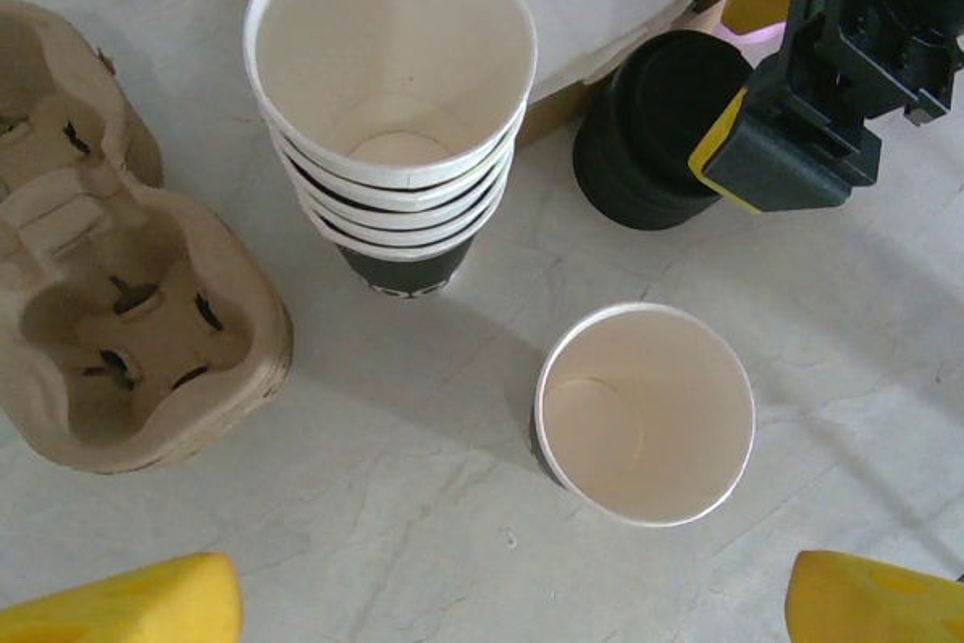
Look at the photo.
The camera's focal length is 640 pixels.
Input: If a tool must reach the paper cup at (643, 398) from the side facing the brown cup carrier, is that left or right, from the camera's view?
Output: left
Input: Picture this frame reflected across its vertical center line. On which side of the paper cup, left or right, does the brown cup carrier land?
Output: right
